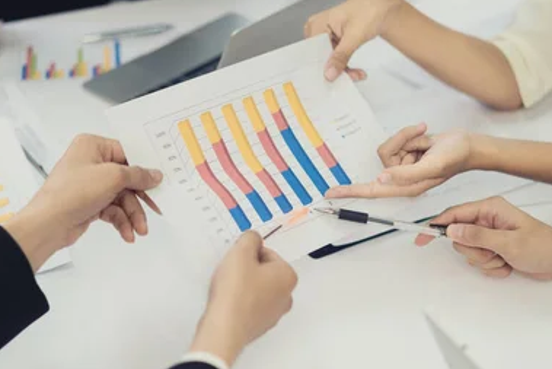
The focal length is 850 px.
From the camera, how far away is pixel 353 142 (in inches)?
41.9

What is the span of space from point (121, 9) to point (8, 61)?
236 mm

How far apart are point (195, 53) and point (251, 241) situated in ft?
1.92

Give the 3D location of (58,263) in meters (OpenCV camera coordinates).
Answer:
(-0.26, 0.10, 1.04)

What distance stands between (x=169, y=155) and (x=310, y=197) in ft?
0.57

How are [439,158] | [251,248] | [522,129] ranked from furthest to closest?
1. [522,129]
2. [439,158]
3. [251,248]

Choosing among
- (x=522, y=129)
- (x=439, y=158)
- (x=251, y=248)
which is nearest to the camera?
(x=251, y=248)

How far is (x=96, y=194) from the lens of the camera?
95 centimetres

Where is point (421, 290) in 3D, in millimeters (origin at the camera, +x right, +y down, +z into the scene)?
(173, 126, 1013)

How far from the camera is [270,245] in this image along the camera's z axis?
0.96 m

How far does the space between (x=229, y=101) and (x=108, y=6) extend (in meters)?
0.63

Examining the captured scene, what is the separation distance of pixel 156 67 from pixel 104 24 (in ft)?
0.66

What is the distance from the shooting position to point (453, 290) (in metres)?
1.01

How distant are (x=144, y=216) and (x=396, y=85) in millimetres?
514

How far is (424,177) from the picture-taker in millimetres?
1035

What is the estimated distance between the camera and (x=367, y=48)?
4.71 feet

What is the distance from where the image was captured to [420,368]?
0.92 meters

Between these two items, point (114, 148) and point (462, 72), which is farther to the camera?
point (462, 72)

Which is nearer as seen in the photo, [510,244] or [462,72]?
[510,244]

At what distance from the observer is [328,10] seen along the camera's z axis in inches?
46.1

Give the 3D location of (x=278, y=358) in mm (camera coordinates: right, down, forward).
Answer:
(3, 190, 937)

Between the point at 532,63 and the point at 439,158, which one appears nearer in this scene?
the point at 439,158

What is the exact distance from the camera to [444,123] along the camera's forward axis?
1274mm
